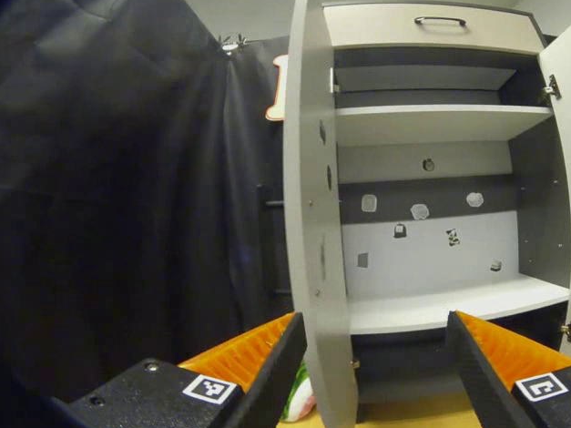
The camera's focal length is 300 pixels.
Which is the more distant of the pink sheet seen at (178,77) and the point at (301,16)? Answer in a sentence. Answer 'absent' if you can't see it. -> absent
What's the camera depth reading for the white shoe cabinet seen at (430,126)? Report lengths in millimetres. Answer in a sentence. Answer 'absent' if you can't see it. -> The white shoe cabinet seen at (430,126) sits about 527 mm away.
